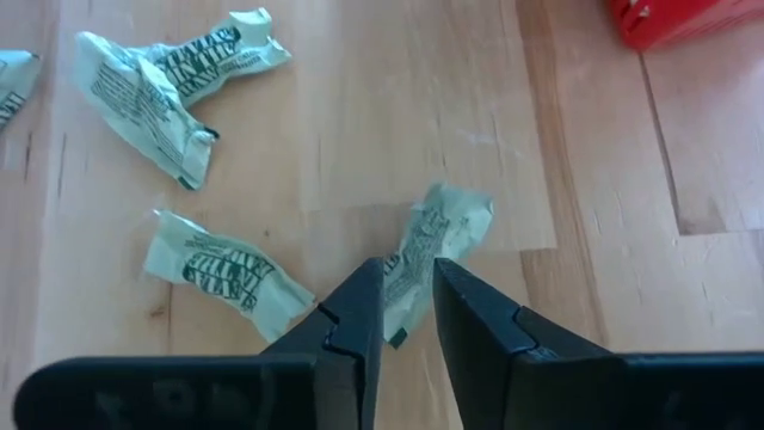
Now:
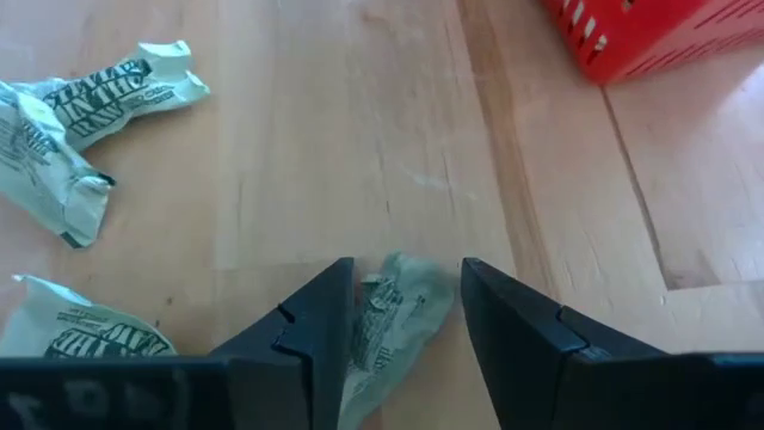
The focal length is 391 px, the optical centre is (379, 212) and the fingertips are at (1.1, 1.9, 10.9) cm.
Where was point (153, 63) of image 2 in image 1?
[242, 31]
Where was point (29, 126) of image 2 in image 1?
[151, 88]
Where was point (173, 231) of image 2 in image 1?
[266, 177]
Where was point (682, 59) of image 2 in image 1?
[717, 28]
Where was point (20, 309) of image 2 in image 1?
[158, 237]
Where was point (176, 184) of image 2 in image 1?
[265, 137]
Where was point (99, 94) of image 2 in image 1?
[201, 60]
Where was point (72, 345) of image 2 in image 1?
[203, 265]
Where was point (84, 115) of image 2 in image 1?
[188, 77]
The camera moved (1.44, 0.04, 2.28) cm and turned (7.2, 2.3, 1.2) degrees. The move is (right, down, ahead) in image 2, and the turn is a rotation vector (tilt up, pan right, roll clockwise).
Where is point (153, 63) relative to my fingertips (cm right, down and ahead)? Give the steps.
Same point in image 1: (242, 31)
Lens distortion: small
Corrected for the turn = (242, 31) rotated by (-7.2, -2.3, -1.2) degrees = (228, 88)
Parallax in x = 228 - 153 = 75 px
Pixels from centre = 228 - 379 = -151 px
Depth = (focal length · move right - pixels from centre · move ahead) / parallax = (391 · 1.44 - (-151) · 2.28) / 75 = (563.04 - (-344.28)) / 75 = 907.32 / 75 = 12.1 cm
Right of the camera = (x - centre x) · depth / focal length = (153 - 379) · 12.1 / 391 = -7.0 cm
Down from the camera = (y - centre y) · depth / focal length = (63 - 212) · 12.1 / 391 = -4.6 cm
Offset = (right, down, depth) - fingertips = (-7.0, -4.6, 12.1) - (1.1, 1.9, 10.9) = (-8.1, -6.5, 1.2) cm
Is that point where the fingertips would close? no
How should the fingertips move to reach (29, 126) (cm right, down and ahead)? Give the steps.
Same point in image 1: (151, 88)
Lens distortion: small
Corrected for the turn = (151, 88) rotated by (-7.2, -2.3, -1.2) degrees = (135, 143)
Parallax in x = 135 - 29 = 106 px
Pixels from centre = 135 - 379 = -244 px
Depth = (focal length · move right - pixels from centre · move ahead) / parallax = (391 · 1.44 - (-244) · 2.28) / 106 = (563.04 - (-556.32)) / 106 = 1119.36 / 106 = 10.6 cm
Right of the camera = (x - centre x) · depth / focal length = (29 - 379) · 10.6 / 391 = -9.5 cm
Down from the camera = (y - centre y) · depth / focal length = (126 - 212) · 10.6 / 391 = -2.3 cm
Offset = (right, down, depth) - fingertips = (-9.5, -2.3, 10.6) - (1.1, 1.9, 10.9) = (-10.6, -4.2, -0.3) cm
Is that point where the fingertips would close? no
